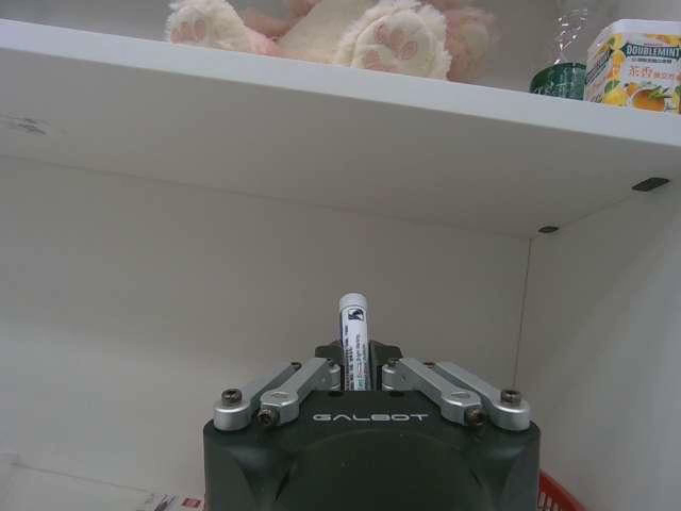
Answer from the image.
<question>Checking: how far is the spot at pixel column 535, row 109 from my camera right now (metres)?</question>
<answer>0.217 metres, roughly.</answer>
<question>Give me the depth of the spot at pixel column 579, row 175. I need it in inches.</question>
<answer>Looks like 10.5 inches.</answer>
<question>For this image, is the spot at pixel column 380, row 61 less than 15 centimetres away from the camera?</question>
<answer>nope</answer>
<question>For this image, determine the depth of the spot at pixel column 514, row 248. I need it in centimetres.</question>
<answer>Approximately 44.5 centimetres.</answer>
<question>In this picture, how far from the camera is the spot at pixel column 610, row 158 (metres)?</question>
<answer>The depth is 0.237 metres.</answer>
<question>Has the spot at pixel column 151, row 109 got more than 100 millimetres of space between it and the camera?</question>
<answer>yep</answer>
